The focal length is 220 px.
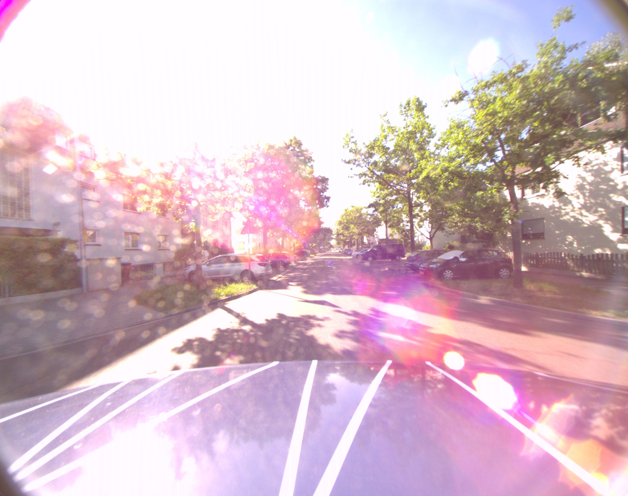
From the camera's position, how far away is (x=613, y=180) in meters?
10.4

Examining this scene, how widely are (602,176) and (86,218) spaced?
1099 inches

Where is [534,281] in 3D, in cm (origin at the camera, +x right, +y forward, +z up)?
(951, 958, -136)

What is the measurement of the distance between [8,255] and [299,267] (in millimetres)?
16412

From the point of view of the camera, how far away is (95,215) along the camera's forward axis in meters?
13.7

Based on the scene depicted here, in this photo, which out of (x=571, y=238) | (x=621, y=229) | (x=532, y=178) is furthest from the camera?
(x=571, y=238)

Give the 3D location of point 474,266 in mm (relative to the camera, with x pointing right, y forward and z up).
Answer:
(7314, 10129, -711)

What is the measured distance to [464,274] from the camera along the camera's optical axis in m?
10.3

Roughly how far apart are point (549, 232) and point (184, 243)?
29729 mm

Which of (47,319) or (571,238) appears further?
(571,238)

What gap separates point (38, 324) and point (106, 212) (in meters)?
12.0

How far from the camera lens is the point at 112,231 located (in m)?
14.8

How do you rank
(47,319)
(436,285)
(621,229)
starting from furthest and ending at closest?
(621,229), (436,285), (47,319)

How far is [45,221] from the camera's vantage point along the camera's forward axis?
11.3 meters

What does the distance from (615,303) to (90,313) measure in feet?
47.8

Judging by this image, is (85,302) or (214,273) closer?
(85,302)

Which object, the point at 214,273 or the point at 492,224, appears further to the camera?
the point at 492,224

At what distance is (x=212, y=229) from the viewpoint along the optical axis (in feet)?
92.8

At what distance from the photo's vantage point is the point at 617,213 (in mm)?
10290

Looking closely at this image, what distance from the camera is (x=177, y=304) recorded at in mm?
7202

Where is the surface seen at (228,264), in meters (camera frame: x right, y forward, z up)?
(-4.43, 11.27, -0.73)

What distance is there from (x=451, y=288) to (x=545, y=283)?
3.74m

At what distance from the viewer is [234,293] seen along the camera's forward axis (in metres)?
8.59
